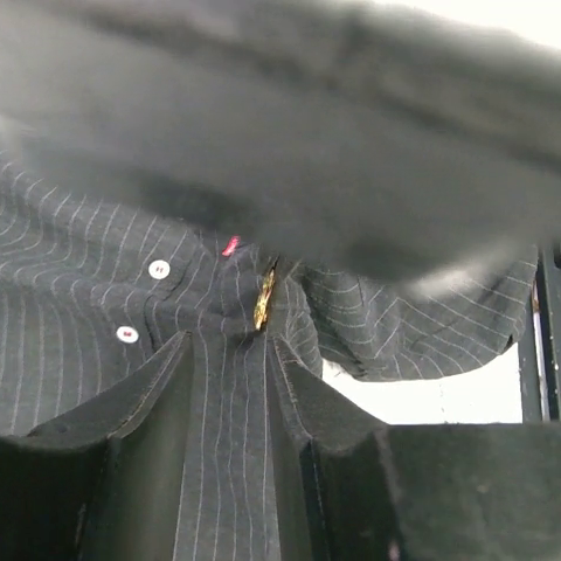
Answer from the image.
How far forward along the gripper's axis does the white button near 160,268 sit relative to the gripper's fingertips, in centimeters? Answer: Looks like 11.4 centimeters.
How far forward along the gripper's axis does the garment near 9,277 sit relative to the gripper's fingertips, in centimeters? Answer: Looks like 10.7 centimeters.
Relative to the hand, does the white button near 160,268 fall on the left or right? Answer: I'm going with left.
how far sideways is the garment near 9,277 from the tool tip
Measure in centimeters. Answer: It comes to 14.4 centimeters to the left.
